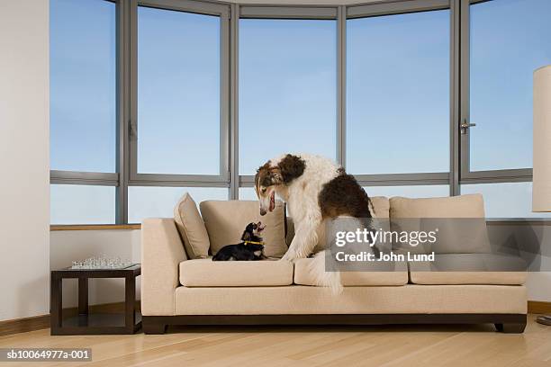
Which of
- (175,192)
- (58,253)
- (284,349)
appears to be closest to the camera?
(284,349)

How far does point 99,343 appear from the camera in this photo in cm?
291

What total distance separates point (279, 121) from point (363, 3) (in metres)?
1.26

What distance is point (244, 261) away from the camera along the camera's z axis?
10.3 feet

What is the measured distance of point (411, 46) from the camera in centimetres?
448

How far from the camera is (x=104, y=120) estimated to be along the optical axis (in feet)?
13.5

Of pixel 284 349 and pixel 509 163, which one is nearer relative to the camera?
pixel 284 349

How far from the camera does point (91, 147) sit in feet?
13.2

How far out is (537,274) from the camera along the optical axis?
3836 millimetres

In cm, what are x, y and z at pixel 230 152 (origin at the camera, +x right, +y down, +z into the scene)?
(-38, -27, 451)

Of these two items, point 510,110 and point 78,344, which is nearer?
point 78,344

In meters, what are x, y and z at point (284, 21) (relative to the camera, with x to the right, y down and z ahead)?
(0.08, -1.43, 4.64)

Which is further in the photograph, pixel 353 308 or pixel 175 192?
pixel 175 192

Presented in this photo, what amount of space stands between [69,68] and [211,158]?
51.6 inches

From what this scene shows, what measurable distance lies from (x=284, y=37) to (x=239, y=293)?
2.50 meters

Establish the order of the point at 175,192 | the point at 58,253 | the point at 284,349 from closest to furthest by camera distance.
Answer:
the point at 284,349, the point at 58,253, the point at 175,192

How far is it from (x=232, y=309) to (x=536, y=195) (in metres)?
2.03

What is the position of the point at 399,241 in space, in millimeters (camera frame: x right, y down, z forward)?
(883, 414, 3758)

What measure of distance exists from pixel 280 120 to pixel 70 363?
273cm

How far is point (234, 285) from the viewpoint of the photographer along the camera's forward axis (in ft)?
10.1

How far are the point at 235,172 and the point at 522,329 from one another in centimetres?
247

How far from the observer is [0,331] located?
310 centimetres

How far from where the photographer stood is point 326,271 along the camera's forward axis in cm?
305
